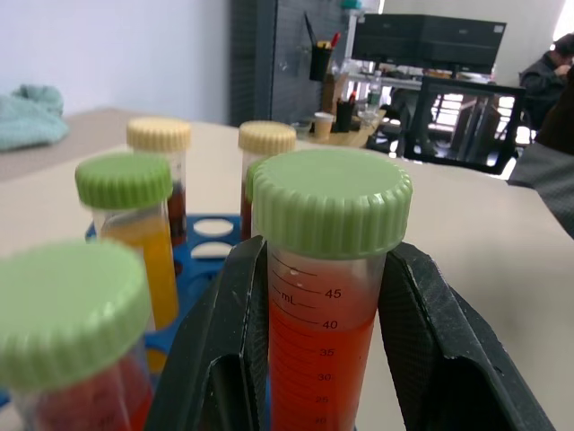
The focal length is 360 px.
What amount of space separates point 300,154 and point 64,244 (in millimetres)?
65

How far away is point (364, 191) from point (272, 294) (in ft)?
0.11

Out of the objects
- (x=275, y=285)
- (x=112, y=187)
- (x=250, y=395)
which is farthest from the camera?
(x=112, y=187)

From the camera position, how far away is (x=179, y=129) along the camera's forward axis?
0.20 meters

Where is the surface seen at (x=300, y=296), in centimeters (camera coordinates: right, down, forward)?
(0.3, 1.7, 7.6)

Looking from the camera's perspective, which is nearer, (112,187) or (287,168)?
(287,168)

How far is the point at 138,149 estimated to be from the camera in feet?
0.63

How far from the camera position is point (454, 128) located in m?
1.41

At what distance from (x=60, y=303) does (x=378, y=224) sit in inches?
2.64

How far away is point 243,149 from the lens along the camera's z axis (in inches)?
7.89

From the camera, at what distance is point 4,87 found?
55.1 centimetres

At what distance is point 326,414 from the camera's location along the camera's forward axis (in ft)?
0.29

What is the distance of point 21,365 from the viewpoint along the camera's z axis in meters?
0.07

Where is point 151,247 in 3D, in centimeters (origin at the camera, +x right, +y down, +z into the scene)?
(-5.9, 1.3, 15.1)

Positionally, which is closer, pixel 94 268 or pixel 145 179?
pixel 94 268

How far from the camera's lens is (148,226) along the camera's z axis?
0.480ft

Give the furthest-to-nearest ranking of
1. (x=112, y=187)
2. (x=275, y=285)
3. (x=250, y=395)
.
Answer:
(x=112, y=187), (x=275, y=285), (x=250, y=395)

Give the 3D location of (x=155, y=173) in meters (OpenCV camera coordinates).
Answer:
(-0.053, -0.017, 0.142)

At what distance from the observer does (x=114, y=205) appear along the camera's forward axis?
13.2 cm

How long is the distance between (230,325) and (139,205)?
9.3 centimetres

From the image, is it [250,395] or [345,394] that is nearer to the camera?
[250,395]

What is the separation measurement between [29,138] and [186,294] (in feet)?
1.53

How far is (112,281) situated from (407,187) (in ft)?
0.22
